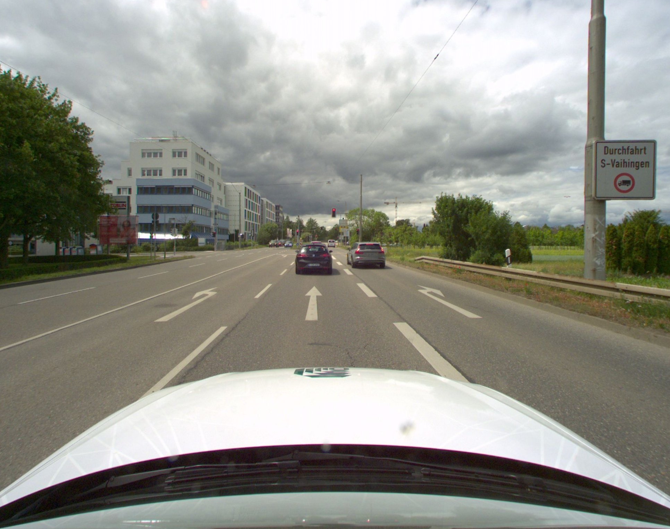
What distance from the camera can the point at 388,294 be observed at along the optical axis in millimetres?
9754

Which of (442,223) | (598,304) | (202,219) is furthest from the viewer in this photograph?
(202,219)

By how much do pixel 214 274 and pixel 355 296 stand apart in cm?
905

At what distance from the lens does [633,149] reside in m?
7.40

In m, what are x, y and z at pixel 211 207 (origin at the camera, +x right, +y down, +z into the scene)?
(-28.96, -13.16, 76.20)

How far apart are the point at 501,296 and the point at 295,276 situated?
8.22 m

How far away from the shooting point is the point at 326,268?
15.1m

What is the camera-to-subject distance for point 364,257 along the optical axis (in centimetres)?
1827

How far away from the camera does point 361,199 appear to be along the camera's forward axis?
156 feet

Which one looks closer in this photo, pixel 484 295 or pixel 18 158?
pixel 484 295

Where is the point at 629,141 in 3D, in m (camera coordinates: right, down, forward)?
(6.27, -2.61, 7.40)

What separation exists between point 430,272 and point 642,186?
799cm

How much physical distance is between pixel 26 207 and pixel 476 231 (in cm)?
2561

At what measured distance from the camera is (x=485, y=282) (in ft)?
34.4

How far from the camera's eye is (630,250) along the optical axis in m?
26.8

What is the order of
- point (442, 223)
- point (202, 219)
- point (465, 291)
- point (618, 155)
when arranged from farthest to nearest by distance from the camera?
point (202, 219) → point (442, 223) → point (465, 291) → point (618, 155)

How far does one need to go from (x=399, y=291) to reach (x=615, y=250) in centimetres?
2616

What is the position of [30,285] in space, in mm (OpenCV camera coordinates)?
(-11929, 803, 12621)

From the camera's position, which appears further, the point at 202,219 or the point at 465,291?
the point at 202,219

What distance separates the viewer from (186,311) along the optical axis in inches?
294

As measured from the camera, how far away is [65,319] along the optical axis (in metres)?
6.74

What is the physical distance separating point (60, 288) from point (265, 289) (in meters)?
7.52

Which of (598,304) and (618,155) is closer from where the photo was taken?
(598,304)
